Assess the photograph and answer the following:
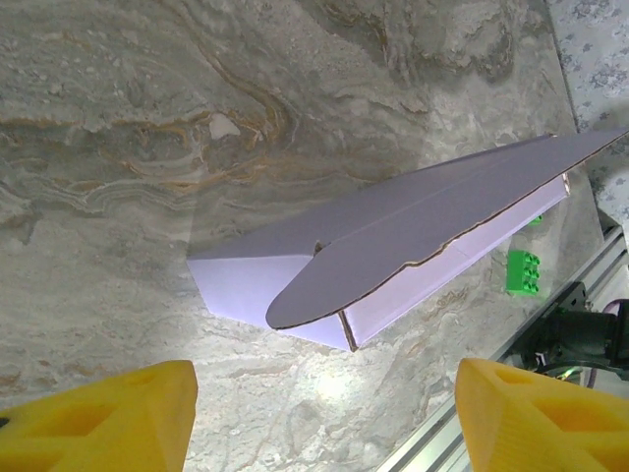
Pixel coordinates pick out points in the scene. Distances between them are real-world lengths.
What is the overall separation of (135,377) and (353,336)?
0.247 ft

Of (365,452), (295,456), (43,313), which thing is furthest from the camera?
(365,452)

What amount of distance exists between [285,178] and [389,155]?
11.7cm

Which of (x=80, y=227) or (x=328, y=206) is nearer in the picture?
(x=80, y=227)

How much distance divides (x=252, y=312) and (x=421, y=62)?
32.6cm

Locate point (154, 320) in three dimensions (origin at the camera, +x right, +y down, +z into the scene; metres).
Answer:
(-0.099, 0.050, 0.230)

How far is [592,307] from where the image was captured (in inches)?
22.67

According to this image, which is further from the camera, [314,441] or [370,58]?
[370,58]

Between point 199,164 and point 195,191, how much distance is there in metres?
0.02

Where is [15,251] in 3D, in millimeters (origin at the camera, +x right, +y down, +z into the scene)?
(-156, 8, 196)

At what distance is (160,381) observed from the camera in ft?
0.25

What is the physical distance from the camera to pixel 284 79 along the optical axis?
0.30m

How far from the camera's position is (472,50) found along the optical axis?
455mm

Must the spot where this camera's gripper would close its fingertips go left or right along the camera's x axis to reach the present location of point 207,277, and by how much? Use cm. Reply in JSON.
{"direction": "left", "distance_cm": 6.7}

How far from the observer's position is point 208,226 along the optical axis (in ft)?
0.84

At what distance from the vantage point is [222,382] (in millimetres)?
250

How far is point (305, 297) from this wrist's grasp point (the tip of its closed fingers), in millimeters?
31

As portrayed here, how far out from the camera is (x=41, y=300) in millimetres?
200

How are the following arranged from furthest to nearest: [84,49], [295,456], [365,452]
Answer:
[365,452] > [295,456] > [84,49]

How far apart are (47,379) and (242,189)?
6.14 inches

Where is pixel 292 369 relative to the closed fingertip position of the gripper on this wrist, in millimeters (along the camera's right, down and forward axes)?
(-21, 61, 186)

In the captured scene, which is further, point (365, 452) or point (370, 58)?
point (370, 58)

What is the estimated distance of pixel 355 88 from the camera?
34.2 cm

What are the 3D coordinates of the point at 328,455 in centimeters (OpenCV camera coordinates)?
(0.7, 16.6, 29.0)

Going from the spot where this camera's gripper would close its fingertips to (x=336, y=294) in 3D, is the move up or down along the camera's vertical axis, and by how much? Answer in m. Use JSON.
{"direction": "up", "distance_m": 0.019}

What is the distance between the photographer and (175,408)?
8.2 cm

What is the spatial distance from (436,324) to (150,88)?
0.31 m
